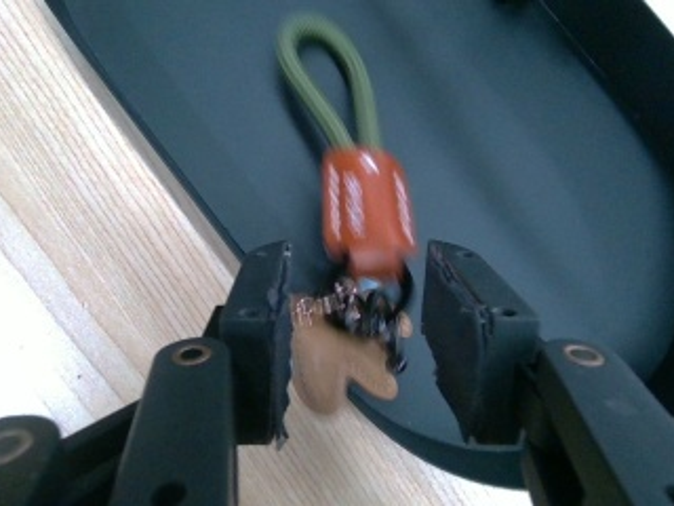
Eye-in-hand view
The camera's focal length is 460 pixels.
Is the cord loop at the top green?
Yes, the cord loop is green.
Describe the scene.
A keychain-like item with a green cord loop, an orange-red piece and a tan charm is between two black gripper fingers. Behind it is a dark tray with a rounded edge, resting on a light wood-grain surface.
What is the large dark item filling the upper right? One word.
Tray
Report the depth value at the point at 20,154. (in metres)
0.158
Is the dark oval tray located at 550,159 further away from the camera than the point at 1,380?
Yes.
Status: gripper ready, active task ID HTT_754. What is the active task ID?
It is HTT_754.
